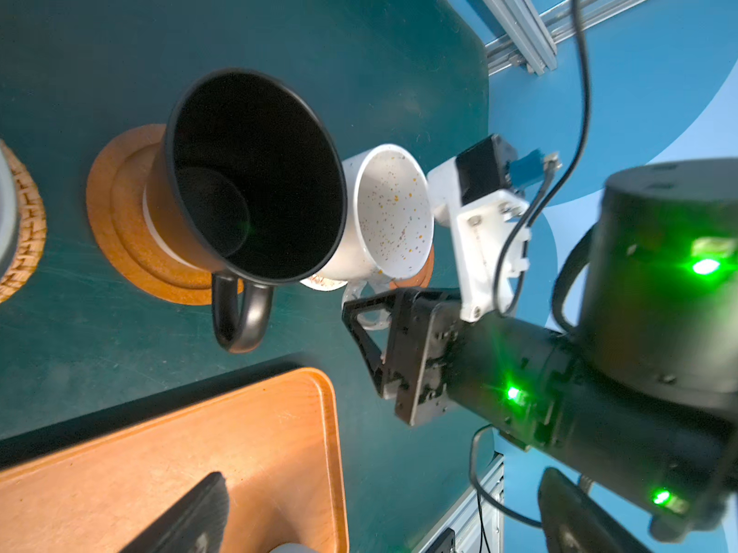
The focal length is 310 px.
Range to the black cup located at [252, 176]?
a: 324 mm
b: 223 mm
b
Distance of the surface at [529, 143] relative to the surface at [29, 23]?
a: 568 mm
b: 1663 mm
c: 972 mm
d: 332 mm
a
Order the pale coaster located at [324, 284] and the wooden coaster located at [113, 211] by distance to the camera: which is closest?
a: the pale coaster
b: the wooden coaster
b
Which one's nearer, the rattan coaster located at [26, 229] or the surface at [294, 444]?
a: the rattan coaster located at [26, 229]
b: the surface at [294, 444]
a
